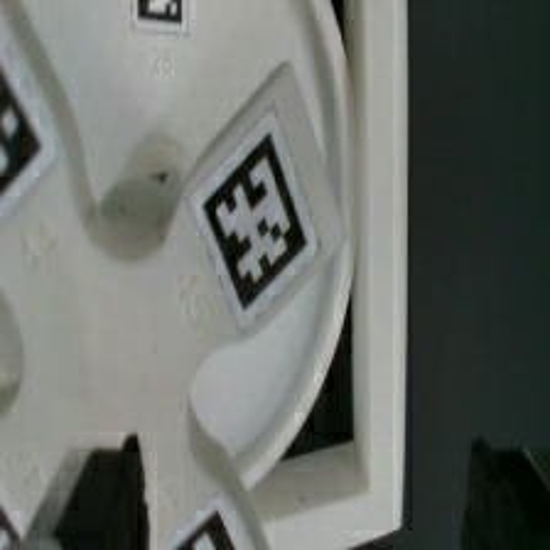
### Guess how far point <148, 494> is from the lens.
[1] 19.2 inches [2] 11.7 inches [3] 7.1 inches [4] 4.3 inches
4

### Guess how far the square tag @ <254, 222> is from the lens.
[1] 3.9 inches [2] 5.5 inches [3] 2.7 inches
1

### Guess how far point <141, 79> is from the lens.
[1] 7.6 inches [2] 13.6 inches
1

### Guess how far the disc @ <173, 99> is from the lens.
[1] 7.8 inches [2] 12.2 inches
1

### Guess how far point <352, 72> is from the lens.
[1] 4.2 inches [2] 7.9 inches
2

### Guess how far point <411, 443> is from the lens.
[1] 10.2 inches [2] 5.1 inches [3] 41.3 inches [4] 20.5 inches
1

